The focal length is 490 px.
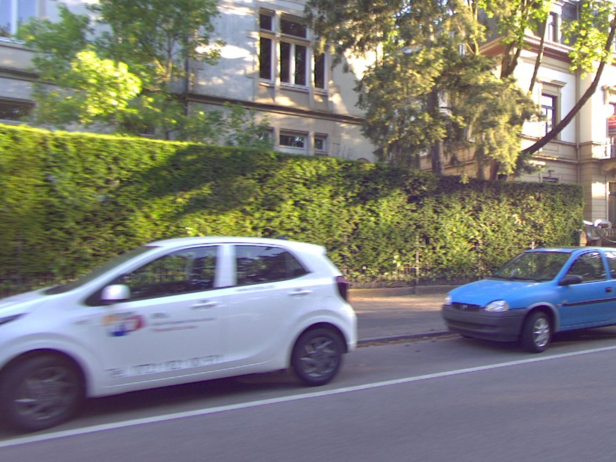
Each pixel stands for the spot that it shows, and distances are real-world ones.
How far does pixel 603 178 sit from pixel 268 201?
1978 cm

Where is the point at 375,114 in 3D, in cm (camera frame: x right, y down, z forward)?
(178, -295, 1280)

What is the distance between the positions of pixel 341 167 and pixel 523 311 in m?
6.65

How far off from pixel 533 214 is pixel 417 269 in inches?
181

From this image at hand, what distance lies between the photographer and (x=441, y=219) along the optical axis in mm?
13002

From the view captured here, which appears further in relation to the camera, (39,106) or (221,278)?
(39,106)

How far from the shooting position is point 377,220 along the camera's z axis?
12.2 metres

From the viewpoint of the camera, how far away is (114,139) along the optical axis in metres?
10.0

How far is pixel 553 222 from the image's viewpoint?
1451 cm

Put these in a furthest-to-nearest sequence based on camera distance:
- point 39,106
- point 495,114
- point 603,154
point 603,154 → point 39,106 → point 495,114

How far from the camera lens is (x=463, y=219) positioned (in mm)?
13253

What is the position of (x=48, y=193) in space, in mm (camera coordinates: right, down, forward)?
(-4624, -664, 9667)

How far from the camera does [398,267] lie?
40.7ft

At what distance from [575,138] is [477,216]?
13620 millimetres

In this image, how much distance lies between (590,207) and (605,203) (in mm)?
1694

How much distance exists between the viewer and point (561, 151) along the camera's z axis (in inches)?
894

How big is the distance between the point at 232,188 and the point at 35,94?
303 inches

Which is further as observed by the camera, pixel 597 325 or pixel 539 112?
pixel 539 112

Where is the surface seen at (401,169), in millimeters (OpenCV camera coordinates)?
(2450, -1556, 12700)

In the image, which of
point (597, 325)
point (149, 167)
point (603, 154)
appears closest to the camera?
point (597, 325)

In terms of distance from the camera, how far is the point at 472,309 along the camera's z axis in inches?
261

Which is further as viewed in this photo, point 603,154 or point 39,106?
point 603,154

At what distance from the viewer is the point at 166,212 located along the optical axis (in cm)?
1038
